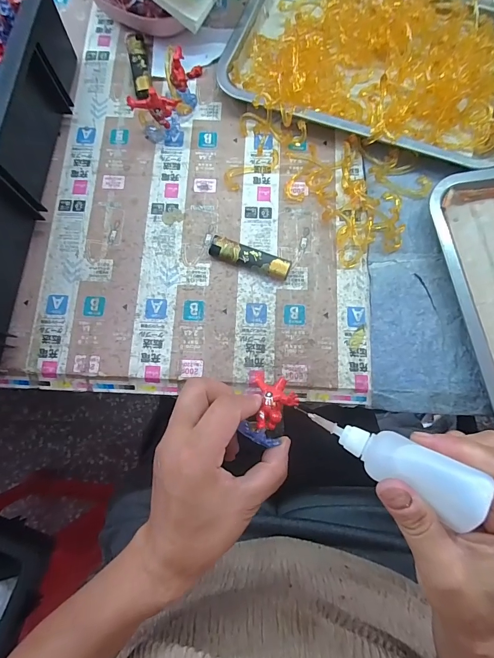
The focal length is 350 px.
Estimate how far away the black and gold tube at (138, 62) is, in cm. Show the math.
Opposite edges: (133, 33), (145, 98)
Real size ≈ 7.4 cm
Apparent size = √((145 − 133)² + (98 − 33)²) = 66 px
Distance = focal length × real size ÷ apparent size = 350 × 7.4 ÷ 66 = 39.2 cm
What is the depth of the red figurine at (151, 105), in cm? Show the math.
Opposite edges: (127, 96), (171, 117)
Real size ≈ 4.9 cm
Apparent size = √((171 − 127)² + (117 − 96)²) = 49 px
Distance = focal length × real size ÷ apparent size = 350 × 4.9 ÷ 49 = 35.0 cm
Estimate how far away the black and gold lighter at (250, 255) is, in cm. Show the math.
Opposite edges: (210, 244), (289, 272)
Real size ≈ 8.2 cm
Apparent size = √((289 − 210)² + (272 − 244)²) = 84 px
Distance = focal length × real size ÷ apparent size = 350 × 8.2 ÷ 84 = 34.2 cm
